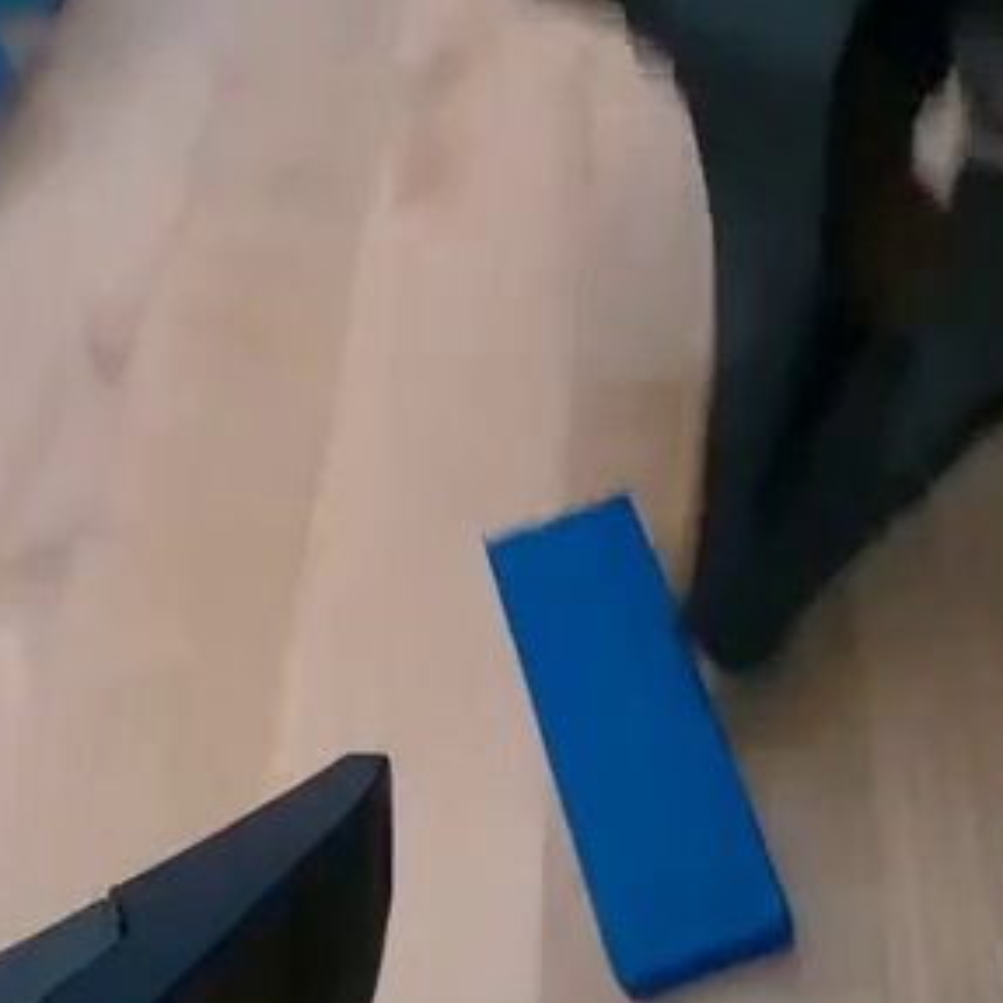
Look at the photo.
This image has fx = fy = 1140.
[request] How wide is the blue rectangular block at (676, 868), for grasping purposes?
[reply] 0.024 m
